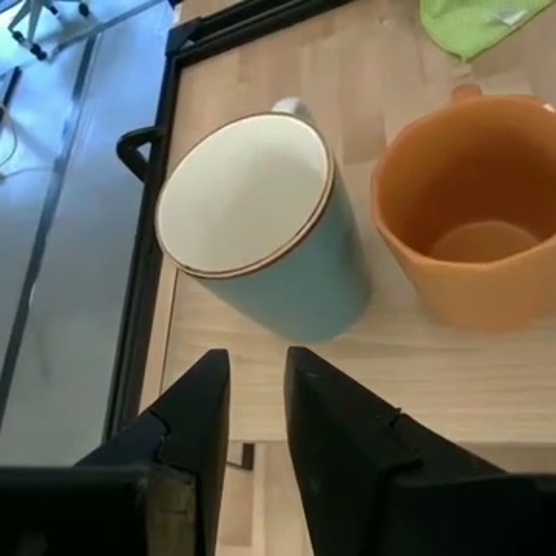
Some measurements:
(1) With 20 cm more along my pointing direction, would I still be short of the brownish-orange mug? Reply YES or NO.
Solution: NO.
(2) Looking down from my wrist, is the brownish-orange mug off to my left? Reply YES or NO.
Solution: NO.
